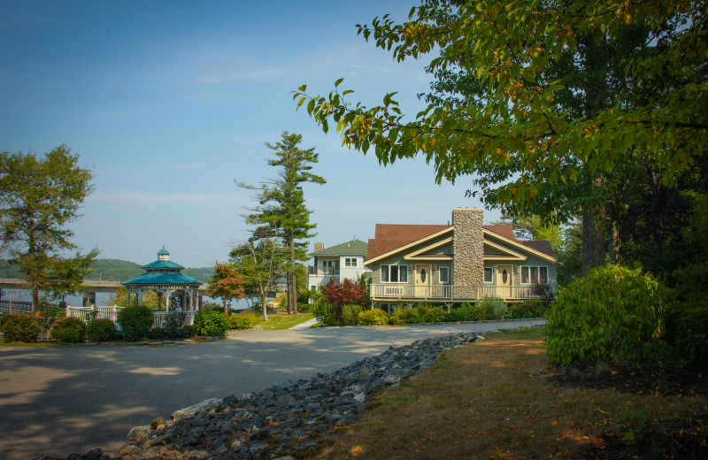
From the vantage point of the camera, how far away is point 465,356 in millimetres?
9891

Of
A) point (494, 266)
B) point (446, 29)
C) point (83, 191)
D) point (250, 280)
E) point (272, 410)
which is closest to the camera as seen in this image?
point (446, 29)

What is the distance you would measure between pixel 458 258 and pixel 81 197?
2286cm

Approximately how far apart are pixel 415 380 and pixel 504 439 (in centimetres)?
314

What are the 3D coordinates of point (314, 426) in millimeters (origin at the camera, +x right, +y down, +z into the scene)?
(-498, 2488, 5742)

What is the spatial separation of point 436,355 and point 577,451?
626 centimetres

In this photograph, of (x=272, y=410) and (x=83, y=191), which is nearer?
(x=272, y=410)

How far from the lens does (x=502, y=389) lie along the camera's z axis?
6.58 meters

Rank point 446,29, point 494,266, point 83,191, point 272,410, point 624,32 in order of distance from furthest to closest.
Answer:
point 494,266, point 83,191, point 624,32, point 272,410, point 446,29

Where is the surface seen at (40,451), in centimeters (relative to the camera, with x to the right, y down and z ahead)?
(-418, 295, 605)

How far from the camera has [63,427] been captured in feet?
23.2

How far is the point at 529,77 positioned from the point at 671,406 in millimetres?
3846

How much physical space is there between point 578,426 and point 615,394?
3.78ft

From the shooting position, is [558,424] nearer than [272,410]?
Yes

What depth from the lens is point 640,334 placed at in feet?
21.8

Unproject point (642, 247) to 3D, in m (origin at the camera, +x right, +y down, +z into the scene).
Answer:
(10.78, 0.65, 17.02)

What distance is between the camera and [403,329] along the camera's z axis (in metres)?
20.9

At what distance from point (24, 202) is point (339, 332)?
716 inches

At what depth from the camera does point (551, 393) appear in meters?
6.02

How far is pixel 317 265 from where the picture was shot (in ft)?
165

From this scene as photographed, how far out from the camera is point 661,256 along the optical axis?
11938 millimetres

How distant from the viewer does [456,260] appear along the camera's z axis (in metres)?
30.1

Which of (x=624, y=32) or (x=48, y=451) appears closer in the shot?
(x=48, y=451)
